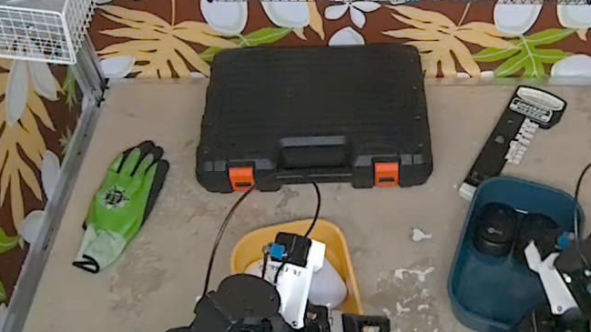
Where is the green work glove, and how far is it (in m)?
(123, 198), 1.041 m
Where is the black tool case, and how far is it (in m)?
(290, 113), 1.107 m
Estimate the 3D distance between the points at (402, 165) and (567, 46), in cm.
41.3
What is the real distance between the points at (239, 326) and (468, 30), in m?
0.761
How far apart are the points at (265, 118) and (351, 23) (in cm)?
24.3
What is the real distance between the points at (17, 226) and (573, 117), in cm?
92.6
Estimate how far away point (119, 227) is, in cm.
102.3
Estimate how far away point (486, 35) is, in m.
1.180
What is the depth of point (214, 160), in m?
1.024
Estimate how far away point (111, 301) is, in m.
0.960
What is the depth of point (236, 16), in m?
1.154
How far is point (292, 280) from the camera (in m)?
0.680
